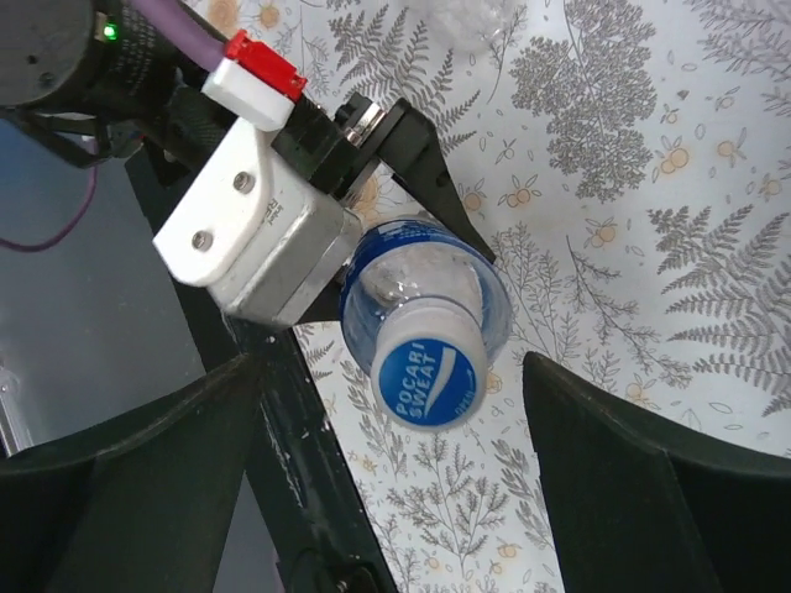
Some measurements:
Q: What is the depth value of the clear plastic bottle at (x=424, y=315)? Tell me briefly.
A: It's 12.5 centimetres away.
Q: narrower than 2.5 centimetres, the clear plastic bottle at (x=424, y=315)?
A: No.
